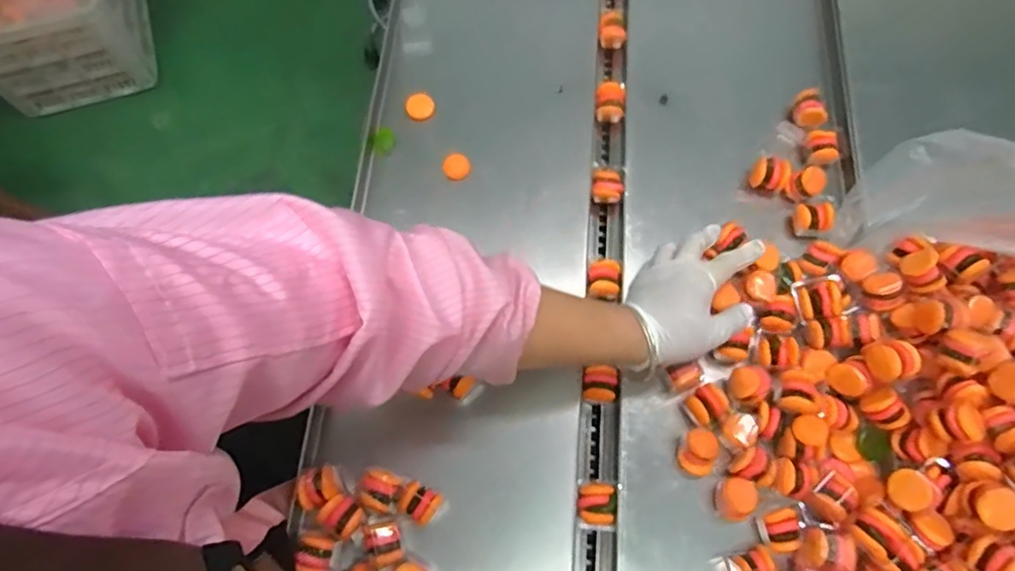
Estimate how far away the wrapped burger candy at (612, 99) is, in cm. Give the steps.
Endpoints: (610, 80), (610, 123)
True size ≈ 4.7 cm
Size in pixels = 123 − 80 = 43 px
Focal length ≈ 580 px
Depth = focal length × true size ÷ size in pixels = 580 × 4.7 ÷ 43 = 63.4 cm
